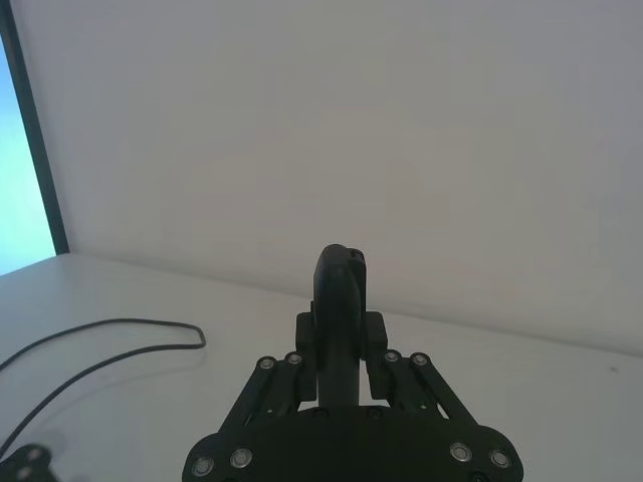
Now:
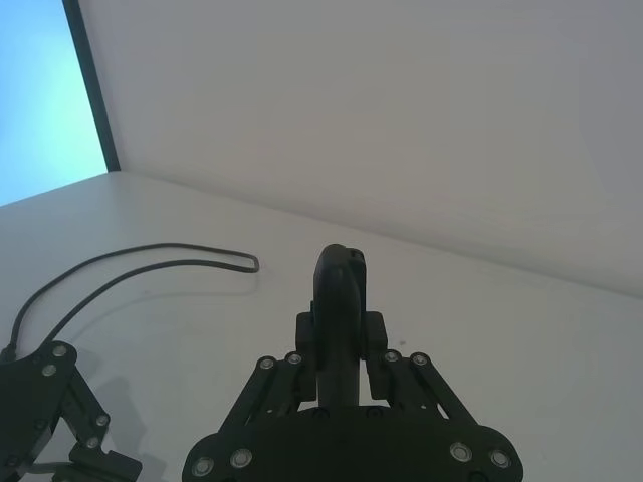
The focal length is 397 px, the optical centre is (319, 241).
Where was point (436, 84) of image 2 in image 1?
[363, 171]
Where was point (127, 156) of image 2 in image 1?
[76, 236]
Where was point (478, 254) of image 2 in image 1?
[413, 311]
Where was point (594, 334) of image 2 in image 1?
[509, 374]
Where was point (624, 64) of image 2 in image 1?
[500, 157]
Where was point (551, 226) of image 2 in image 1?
[468, 283]
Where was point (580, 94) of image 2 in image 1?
[474, 178]
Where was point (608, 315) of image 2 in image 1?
[520, 356]
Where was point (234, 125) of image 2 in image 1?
[187, 207]
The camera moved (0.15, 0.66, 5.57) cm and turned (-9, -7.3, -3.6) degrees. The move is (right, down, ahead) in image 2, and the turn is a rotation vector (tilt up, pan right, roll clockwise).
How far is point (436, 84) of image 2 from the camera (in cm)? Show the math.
In image 1: (363, 171)
Lens distortion: small
Without the rotation = (363, 171) rotated by (9, 7.3, 3.6) degrees = (425, 107)
Disparity in y = 107 - 84 = 23 px
Pixels from centre = 107 - 241 = -134 px
Depth = (focal length * move down - pixels from centre * move ahead) / disparity = (397 * 0.66 - (-134) * 5.57) / 23 = (262.02 - (-746.38)) / 23 = 1008.4 / 23 = 43.8 cm
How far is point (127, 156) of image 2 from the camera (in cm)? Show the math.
In image 1: (76, 236)
Lens distortion: small
Without the rotation = (76, 236) rotated by (9, 7.3, 3.6) degrees = (140, 162)
Disparity in x = 140 - 127 = 13 px
Pixels from centre = 140 - 319 = -179 px
Depth = (focal length * move right - pixels from centre * move ahead) / disparity = (397 * 0.15 - (-179) * 5.57) / 13 = (59.55 - (-997.03)) / 13 = 1056.58 / 13 = 81.3 cm
